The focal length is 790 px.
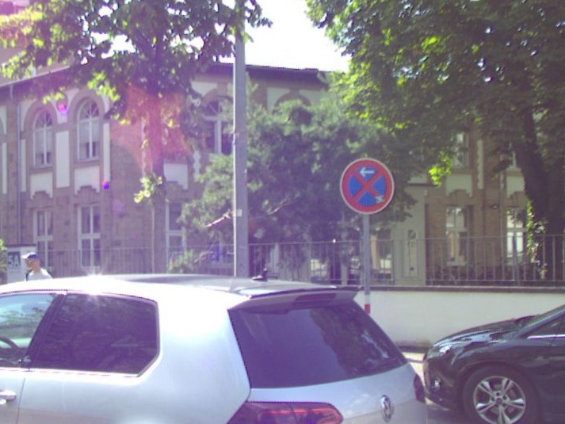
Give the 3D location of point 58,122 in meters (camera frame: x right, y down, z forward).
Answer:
(-7.86, -3.07, 27.04)

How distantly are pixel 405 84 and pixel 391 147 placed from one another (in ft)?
14.7

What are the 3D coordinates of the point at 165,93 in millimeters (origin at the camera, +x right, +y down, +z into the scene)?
(-1603, -1563, 10647)

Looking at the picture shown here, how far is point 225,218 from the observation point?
18309mm

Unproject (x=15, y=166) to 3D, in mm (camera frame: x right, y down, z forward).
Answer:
(-9856, -1669, 28141)

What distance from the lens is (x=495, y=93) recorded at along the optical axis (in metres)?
20.2

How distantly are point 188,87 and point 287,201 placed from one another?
941 cm

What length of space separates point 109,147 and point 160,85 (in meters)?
15.3

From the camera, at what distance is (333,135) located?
20587 millimetres

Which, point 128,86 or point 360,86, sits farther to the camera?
point 360,86

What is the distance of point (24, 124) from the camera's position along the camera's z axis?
28108 millimetres

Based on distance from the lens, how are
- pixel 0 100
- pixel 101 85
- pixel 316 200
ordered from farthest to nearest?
pixel 0 100 → pixel 316 200 → pixel 101 85

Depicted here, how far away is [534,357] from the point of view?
7.47m

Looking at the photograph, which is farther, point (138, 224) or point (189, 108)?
point (138, 224)

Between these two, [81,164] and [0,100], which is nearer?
[81,164]

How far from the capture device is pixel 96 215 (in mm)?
26761

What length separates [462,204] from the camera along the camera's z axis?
3158cm

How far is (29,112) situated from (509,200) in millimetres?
18694

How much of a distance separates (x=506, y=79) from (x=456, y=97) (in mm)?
1333

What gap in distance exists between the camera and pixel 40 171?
1083 inches

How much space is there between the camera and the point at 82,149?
88.5 ft

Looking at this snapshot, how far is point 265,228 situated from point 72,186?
10187mm

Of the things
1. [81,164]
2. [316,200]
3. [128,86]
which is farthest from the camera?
[81,164]
